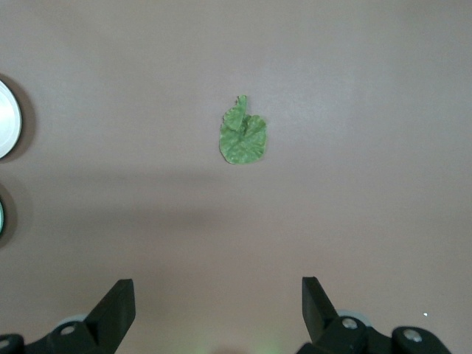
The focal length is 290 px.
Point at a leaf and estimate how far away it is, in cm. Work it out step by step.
Location: (241, 144)
Endpoints: (243, 115), (243, 164)
Size in the image = 164 - 115 = 49 px
Real size ≈ 10.5 cm
Depth = focal length * real size / size in the image = 290 * 10.5 / 49 = 62.1 cm
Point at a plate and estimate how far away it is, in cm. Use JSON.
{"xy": [10, 116], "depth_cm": 59.9}
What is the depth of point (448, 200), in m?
0.642
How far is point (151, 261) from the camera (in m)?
0.671
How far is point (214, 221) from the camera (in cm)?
65.4
